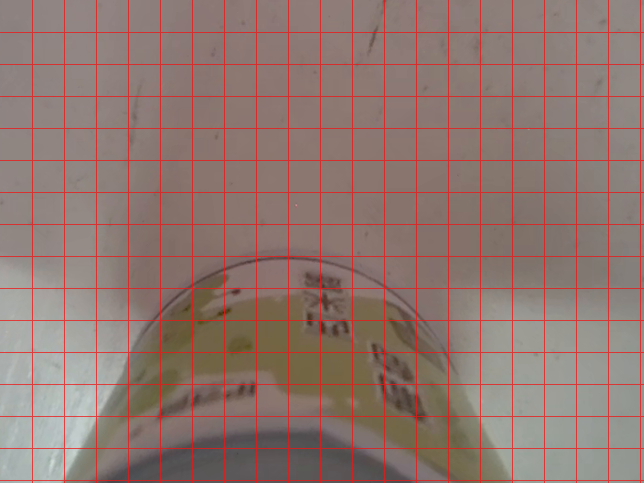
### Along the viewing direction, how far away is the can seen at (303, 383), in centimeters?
Approximately 7.9 centimetres.

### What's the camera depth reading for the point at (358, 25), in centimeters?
The camera is 11.8 centimetres from the point at (358, 25).

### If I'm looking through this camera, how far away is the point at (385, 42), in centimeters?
About 11.9 centimetres from the camera.

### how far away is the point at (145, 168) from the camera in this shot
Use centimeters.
It's about 12.3 centimetres away.

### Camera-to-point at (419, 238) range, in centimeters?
About 12.9 centimetres from the camera.

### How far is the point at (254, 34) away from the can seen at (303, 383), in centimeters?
Estimated: 6.7 centimetres.

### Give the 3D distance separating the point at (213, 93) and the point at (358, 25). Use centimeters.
~3.1 centimetres

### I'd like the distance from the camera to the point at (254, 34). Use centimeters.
Close to 11.7 centimetres.

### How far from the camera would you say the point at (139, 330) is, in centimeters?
Depth: 13.1 centimetres.

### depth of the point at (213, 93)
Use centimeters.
It's 12.0 centimetres away.

